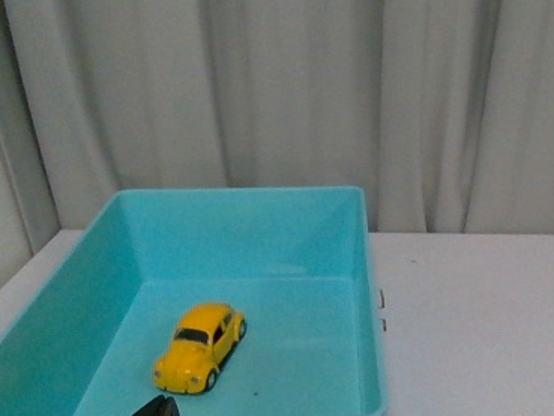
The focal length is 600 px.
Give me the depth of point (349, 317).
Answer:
approx. 546 millimeters
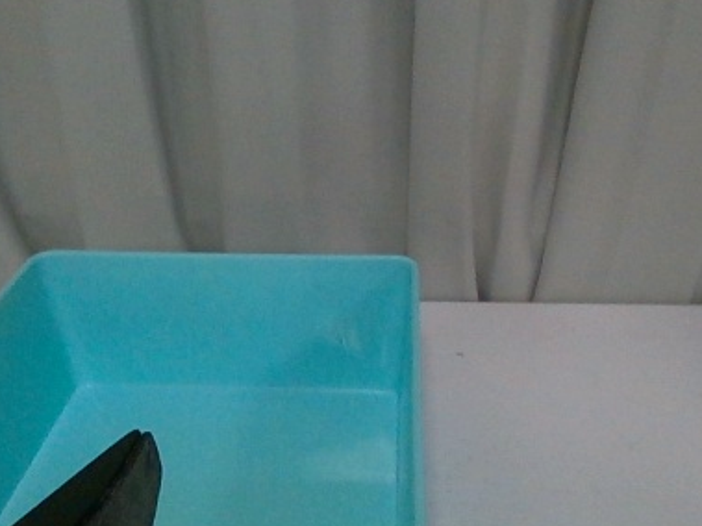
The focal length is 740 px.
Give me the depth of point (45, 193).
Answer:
approx. 560 millimeters
